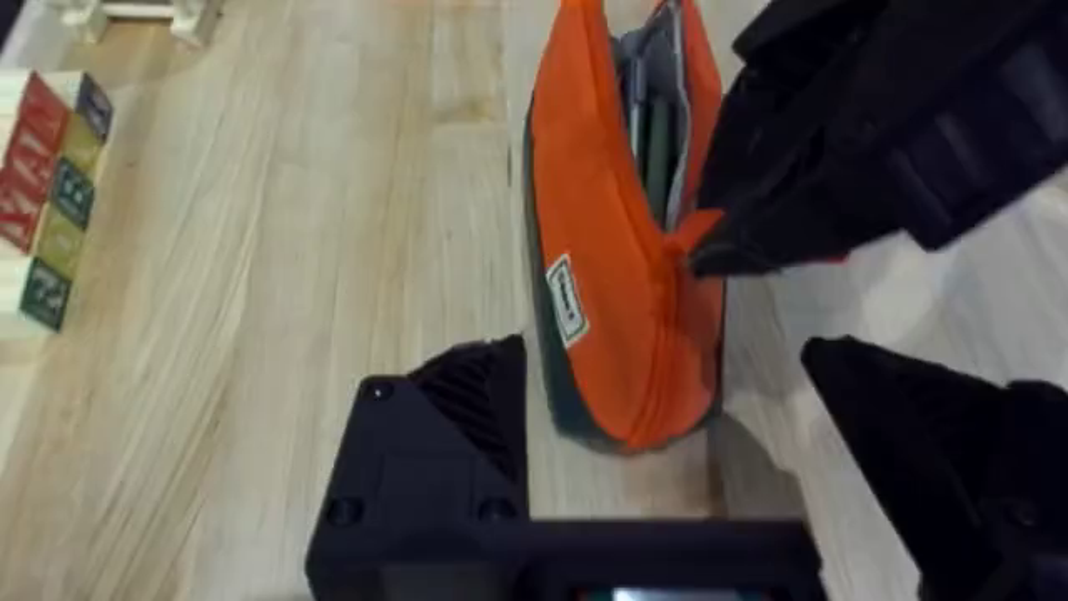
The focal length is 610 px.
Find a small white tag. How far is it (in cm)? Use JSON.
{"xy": [573, 323], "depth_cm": 25.4}
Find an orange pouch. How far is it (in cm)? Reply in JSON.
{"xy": [628, 314], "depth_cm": 22.1}
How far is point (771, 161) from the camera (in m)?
0.163
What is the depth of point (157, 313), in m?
0.304
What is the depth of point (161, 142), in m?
0.353
